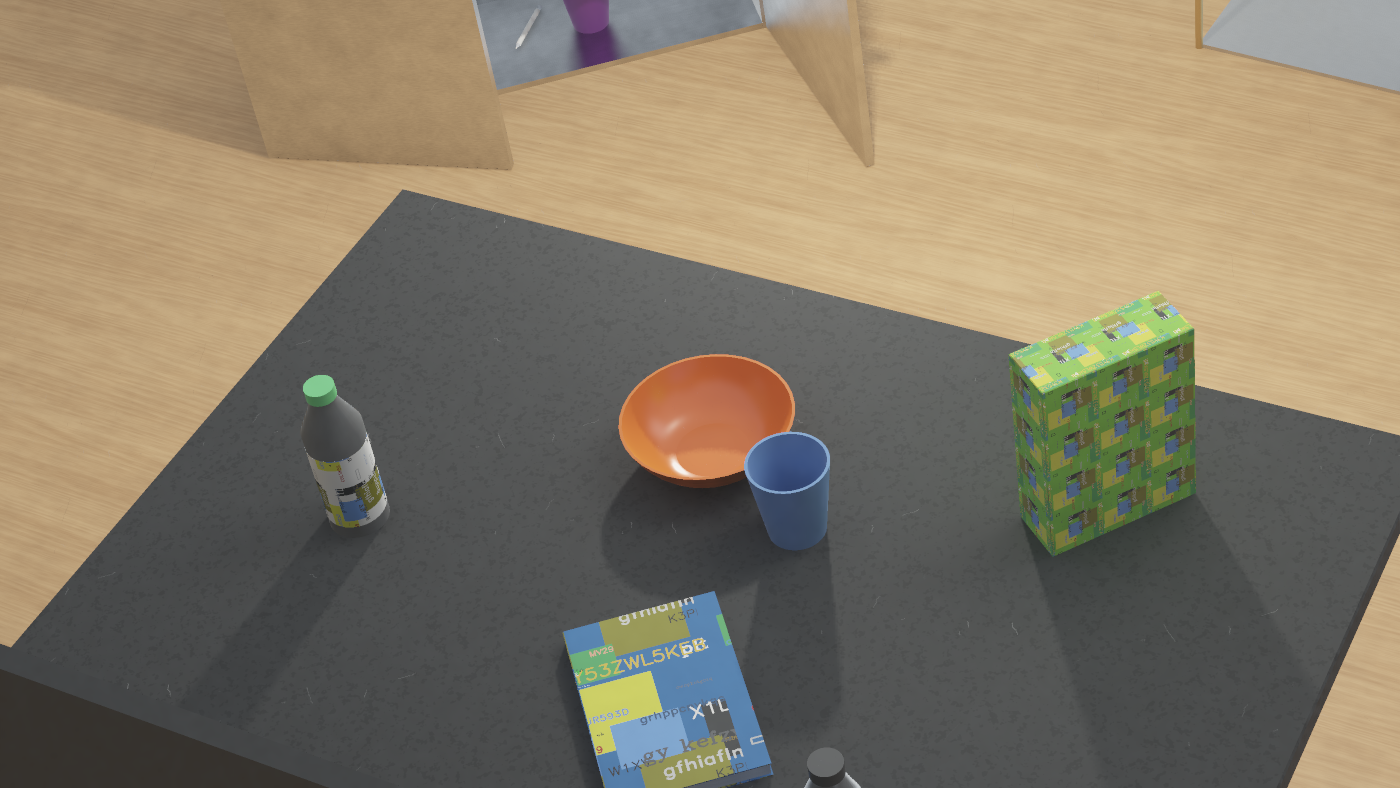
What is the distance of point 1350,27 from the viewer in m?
4.217

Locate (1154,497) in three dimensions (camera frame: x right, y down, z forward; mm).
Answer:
(424, 97, 2527)

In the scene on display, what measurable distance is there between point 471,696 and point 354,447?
27.3cm

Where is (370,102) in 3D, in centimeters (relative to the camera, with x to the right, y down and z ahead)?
(-51.3, -45.4, 421.7)

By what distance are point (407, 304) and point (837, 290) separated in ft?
3.838

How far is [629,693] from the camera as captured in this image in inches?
96.25

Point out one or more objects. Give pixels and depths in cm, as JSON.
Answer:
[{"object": "cup", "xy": [791, 487], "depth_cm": 258.8}, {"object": "bottle", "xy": [342, 461], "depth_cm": 258.4}]

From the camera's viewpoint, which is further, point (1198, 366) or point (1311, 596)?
point (1198, 366)

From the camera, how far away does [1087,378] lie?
238.4 cm

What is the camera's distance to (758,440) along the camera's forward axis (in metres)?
2.671

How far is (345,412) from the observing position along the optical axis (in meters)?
2.572

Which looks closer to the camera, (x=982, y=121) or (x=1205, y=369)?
(x=1205, y=369)

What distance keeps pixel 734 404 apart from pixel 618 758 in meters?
0.451

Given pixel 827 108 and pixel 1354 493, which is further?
pixel 827 108

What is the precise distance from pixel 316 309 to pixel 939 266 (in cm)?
129.6

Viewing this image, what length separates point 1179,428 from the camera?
2481mm

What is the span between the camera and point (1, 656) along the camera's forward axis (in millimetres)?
2007

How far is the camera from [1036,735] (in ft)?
7.778
